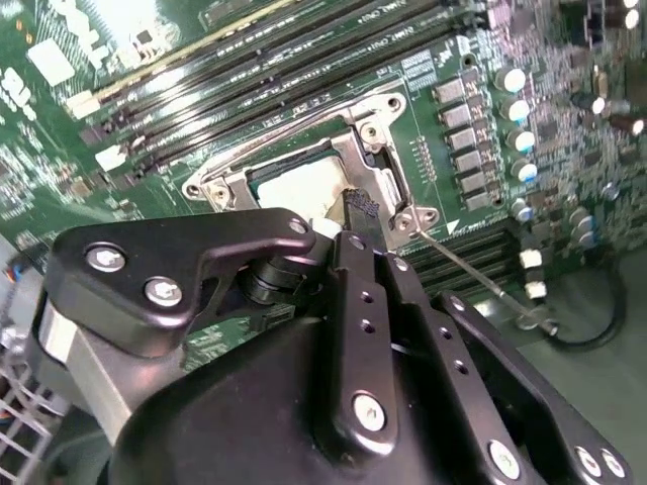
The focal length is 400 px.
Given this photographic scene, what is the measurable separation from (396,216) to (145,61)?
0.394ft

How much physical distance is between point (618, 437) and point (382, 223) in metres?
0.121

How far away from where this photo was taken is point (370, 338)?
8.2 centimetres

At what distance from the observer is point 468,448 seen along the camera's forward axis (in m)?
0.067

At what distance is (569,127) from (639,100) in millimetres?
25

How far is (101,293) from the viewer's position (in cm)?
6.6

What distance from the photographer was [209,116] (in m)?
0.159

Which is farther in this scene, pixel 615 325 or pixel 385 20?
pixel 615 325

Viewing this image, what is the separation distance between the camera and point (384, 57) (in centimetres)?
15.2

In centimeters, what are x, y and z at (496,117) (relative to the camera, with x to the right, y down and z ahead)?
(7.3, -5.1, 16.6)

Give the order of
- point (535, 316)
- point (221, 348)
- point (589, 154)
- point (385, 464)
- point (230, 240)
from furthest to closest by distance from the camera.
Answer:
1. point (221, 348)
2. point (535, 316)
3. point (589, 154)
4. point (230, 240)
5. point (385, 464)

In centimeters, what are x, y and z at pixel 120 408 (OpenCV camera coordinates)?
(-3.3, 2.7, 6.4)

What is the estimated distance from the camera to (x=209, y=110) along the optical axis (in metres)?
0.158

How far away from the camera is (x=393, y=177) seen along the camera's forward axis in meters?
0.165

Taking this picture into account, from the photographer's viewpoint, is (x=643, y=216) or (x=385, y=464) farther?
(x=643, y=216)

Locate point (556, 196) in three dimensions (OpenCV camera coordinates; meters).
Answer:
(0.110, -0.020, 0.186)

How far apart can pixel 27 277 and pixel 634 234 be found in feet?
1.041

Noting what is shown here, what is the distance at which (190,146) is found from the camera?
16.6 centimetres

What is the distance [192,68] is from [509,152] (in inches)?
5.31

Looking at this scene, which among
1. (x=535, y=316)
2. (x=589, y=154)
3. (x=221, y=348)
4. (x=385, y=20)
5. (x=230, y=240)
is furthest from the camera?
(x=221, y=348)

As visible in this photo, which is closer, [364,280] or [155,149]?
[364,280]

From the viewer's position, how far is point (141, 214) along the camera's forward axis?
184mm

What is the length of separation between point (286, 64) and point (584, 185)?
14.5 cm
